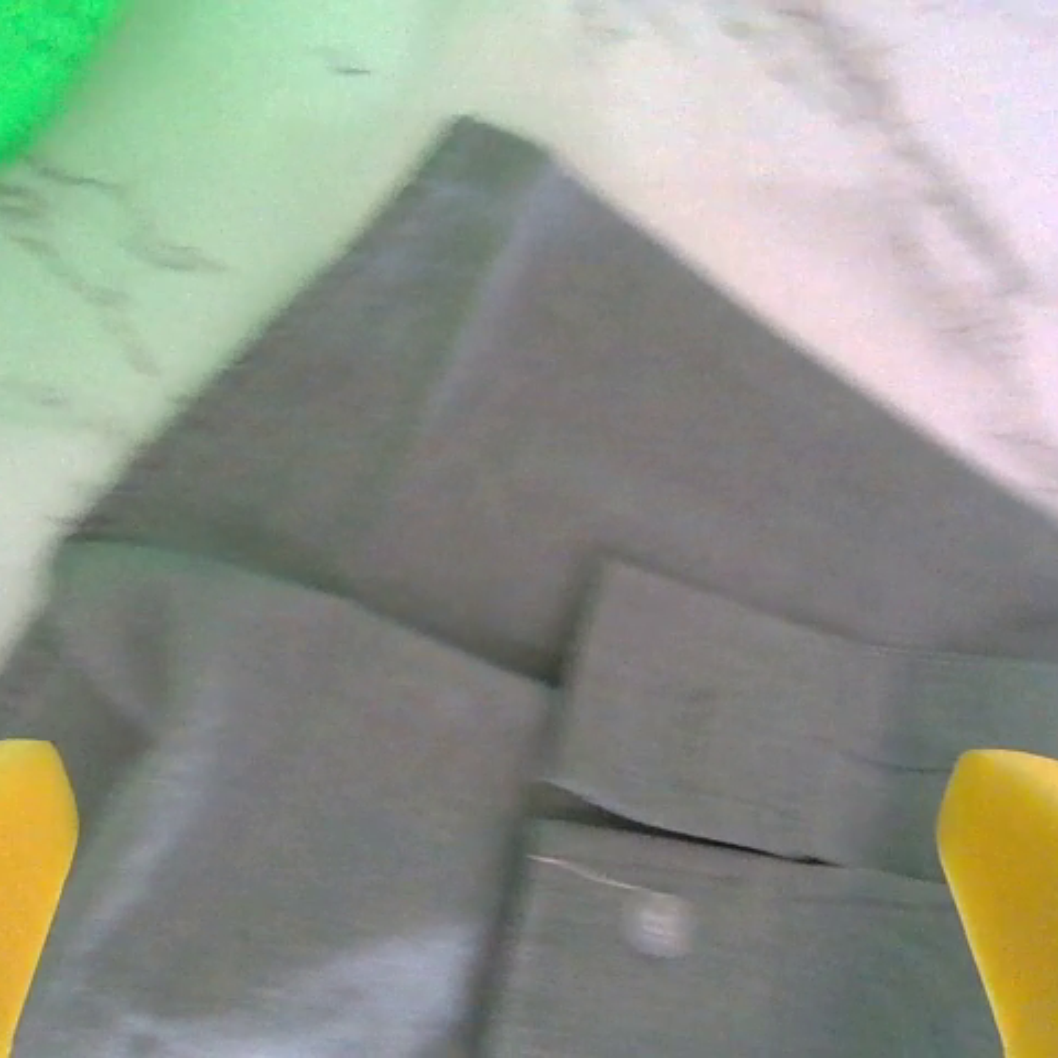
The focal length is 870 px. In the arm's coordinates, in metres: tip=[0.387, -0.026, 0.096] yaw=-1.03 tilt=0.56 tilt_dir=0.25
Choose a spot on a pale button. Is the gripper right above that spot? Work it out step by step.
Pale button: pixel (655, 929)
Spot straight below the gripper: (436, 676)
Gap right in the picture ≈ 0.046 m
Gap up in the picture ≈ -0.053 m
Picture right, in the arm's axes = (cos(yaw), sin(yaw)) = (cos(-1.03), sin(-1.03)) = (0.515, -0.857)
Picture up, in the arm's axes = (-sin(yaw), cos(yaw)) = (0.857, 0.515)
Move = gap right · picture right + gap up · picture up = 0.046 · (0.515, -0.857) + (-0.053) · (0.857, 0.515) = (-0.022, -0.067) m
Goal = tip + move = (0.387, -0.026) + (-0.022, -0.067) = (0.365, -0.093) m
Distance to move = √((-0.022)² + (-0.067)²) = 0.071 m
Lined up (within 0.02 m)? 0.071 ≥ 0.02, so no
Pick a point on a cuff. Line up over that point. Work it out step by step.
Cuff: pixel (721, 739)
Spot straight below the gripper: (436, 676)
Gap right in the picture ≈ 0.062 m
Gap up in the picture ≈ -0.014 m
Picture right, in the arm's axes = (cos(yaw), sin(yaw)) = (cos(-1.03), sin(-1.03)) = (0.515, -0.857)
Picture up, in the arm's axes = (-sin(yaw), cos(yaw)) = (0.857, 0.515)
Move = gap right · picture right + gap up · picture up = 0.062 · (0.515, -0.857) + (-0.014) · (0.857, 0.515) = (0.020, -0.060) m
Goal = tip + move = (0.387, -0.026) + (0.020, -0.060) = (0.407, -0.086) m
Distance to move = √(0.020² + (-0.060)²) = 0.063 m
Already lined up (within 0.02 m)? 0.063 ≥ 0.02, so no
